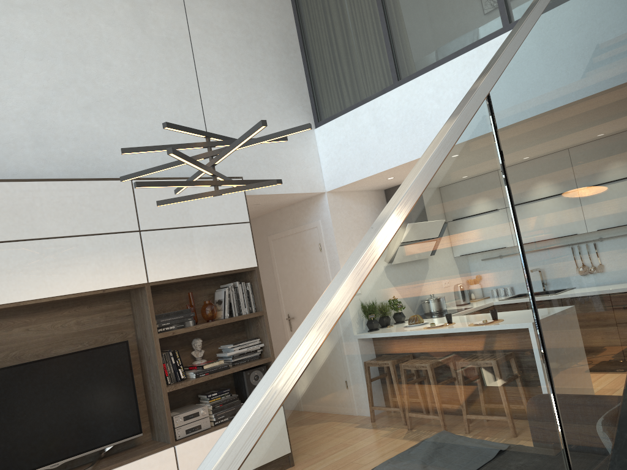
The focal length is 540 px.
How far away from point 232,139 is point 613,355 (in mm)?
2205

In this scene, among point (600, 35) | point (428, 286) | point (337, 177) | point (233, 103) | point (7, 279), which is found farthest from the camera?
point (337, 177)

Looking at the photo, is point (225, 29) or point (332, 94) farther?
point (332, 94)

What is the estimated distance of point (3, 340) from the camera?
11.8 ft

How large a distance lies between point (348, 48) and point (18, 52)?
9.83ft

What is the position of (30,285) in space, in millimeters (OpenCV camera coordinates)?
(-1808, 323, 3467)

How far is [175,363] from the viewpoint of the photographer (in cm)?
412

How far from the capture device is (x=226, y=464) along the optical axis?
51 centimetres

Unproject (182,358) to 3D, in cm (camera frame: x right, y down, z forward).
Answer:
(-106, 100, 440)

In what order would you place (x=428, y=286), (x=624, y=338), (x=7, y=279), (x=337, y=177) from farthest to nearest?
(x=337, y=177) → (x=7, y=279) → (x=624, y=338) → (x=428, y=286)

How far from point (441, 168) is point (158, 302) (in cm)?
386

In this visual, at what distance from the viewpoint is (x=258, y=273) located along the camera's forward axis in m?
4.66

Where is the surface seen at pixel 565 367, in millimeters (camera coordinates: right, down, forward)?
(455, 239, 980)

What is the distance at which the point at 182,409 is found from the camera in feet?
13.7

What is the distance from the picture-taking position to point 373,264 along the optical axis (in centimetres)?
69

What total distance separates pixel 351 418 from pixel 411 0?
4.94 m

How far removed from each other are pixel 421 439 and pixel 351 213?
5.38 metres

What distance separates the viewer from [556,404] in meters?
0.94

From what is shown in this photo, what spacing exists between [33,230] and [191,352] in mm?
1551

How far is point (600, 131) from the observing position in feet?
4.33

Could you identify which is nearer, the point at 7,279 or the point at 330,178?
the point at 7,279

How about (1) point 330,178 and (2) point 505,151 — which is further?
(1) point 330,178

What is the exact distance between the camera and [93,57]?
4.40 meters
